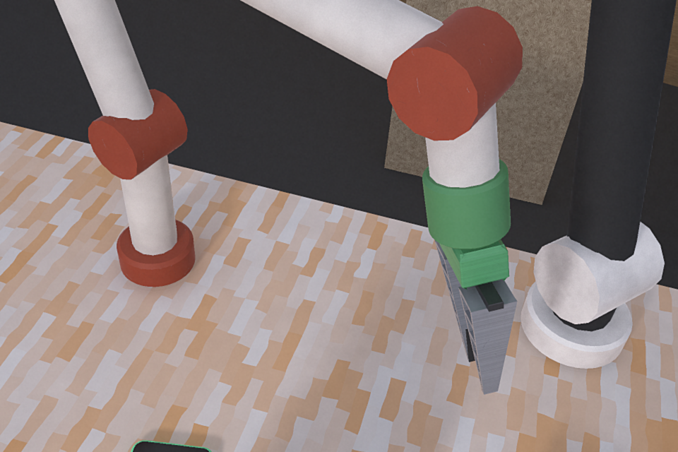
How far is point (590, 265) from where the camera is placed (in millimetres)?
656

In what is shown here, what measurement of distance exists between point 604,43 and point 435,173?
0.671 feet

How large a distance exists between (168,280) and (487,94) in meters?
0.46

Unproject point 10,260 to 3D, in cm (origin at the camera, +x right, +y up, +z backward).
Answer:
(-35.8, -3.8, -79.3)

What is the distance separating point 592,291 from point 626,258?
47 mm

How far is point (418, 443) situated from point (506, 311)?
0.21 m

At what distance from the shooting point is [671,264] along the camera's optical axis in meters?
2.17

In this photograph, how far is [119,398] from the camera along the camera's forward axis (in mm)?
676

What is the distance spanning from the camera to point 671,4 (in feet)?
1.82

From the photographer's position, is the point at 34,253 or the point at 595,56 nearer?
the point at 595,56

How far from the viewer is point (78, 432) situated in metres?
0.65

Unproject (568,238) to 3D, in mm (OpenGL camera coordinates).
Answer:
(216, -12, -687)

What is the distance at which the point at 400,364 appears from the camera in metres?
0.72

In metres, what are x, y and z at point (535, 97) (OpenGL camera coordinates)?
(0.567, 0.370, -2.098)

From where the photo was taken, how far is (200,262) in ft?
2.65

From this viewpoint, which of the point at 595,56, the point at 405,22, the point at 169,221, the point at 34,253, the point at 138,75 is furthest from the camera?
the point at 34,253

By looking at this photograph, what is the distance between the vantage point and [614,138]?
0.61 m

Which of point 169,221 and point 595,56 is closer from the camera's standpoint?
point 595,56

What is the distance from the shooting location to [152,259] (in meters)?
0.76

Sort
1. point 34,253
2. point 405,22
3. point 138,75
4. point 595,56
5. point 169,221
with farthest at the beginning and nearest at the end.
point 34,253
point 169,221
point 138,75
point 595,56
point 405,22

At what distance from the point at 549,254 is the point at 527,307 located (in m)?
0.08

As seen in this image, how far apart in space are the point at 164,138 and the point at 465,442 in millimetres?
394
